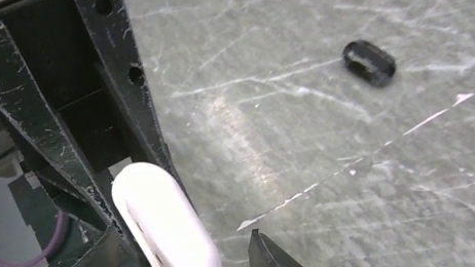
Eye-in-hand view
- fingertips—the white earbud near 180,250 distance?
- 0.8 in
